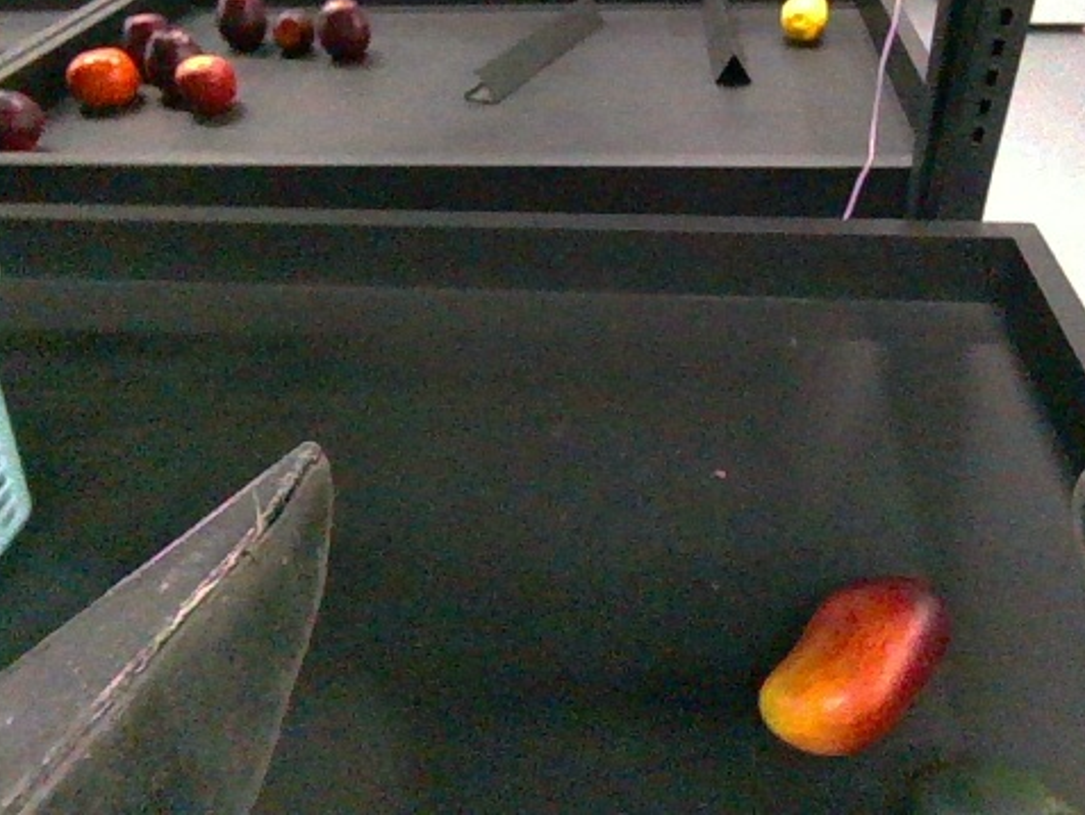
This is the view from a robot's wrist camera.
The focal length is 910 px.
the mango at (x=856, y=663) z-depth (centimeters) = 46.0
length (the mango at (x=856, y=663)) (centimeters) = 11.4
